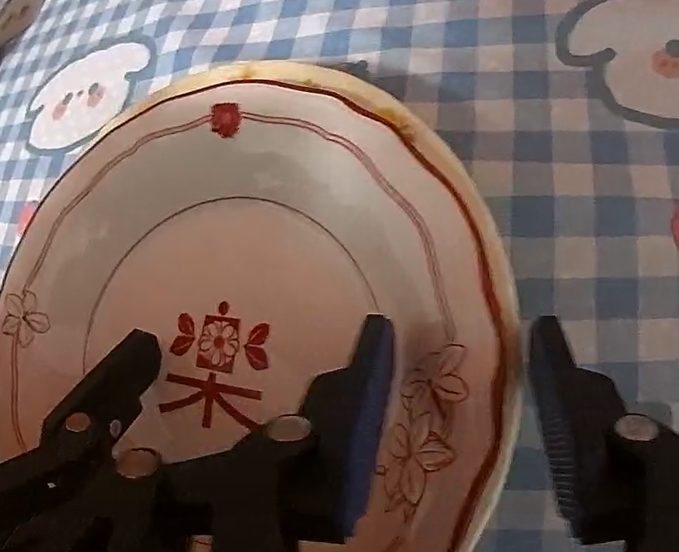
(1) How far from the camera would you say the spot at (442, 106) is? Reply in plain English.
Solution: The camera is 19.1 centimeters from the spot at (442, 106).
(2) I need to know which is nearer the camera, the spot at (521, 70) or the spot at (399, 306). Reply in plain English.
Solution: That would be the spot at (399, 306).
(3) Distance of the spot at (450, 56) relative to the spot at (399, 306)? Reply in plain English.
Solution: It's about 12.8 centimeters.
